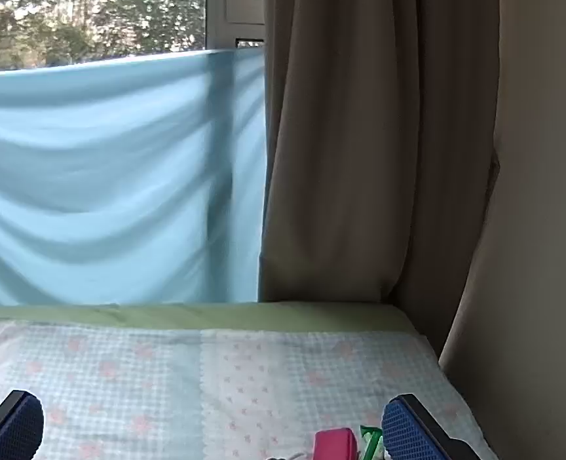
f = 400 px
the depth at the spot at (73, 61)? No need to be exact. approximately 92 centimeters
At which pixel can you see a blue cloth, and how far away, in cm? (71, 181), 101 centimeters
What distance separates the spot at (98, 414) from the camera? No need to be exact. approximately 62 centimeters
